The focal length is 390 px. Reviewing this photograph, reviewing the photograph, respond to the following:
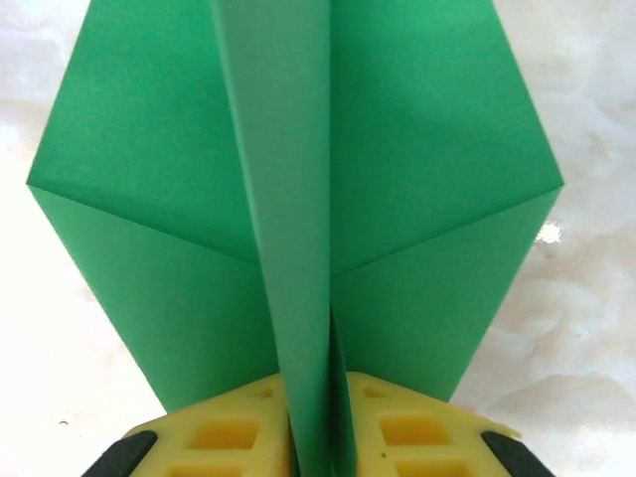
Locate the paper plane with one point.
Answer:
(288,199)

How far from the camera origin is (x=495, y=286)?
0.290 ft

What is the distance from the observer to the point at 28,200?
0.098 m

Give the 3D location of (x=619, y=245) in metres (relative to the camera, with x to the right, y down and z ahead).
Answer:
(0.071, 0.001, 0.091)

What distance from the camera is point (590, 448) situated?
9.9 cm

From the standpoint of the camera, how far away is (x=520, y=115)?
0.268ft

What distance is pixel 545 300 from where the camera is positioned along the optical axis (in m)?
0.094

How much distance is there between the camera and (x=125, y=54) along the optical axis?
0.271 feet

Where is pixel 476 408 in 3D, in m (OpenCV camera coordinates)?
(0.040, 0.043, 0.099)

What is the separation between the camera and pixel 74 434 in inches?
4.26

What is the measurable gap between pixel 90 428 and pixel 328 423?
0.072 metres

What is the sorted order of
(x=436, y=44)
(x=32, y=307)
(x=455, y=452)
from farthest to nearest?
(x=32, y=307)
(x=436, y=44)
(x=455, y=452)

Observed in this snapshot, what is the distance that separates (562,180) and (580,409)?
2.32 inches

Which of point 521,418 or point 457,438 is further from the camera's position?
point 521,418

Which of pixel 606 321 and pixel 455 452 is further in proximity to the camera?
pixel 606 321

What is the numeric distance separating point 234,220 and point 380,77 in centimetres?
4.3

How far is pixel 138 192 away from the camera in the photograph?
83 mm
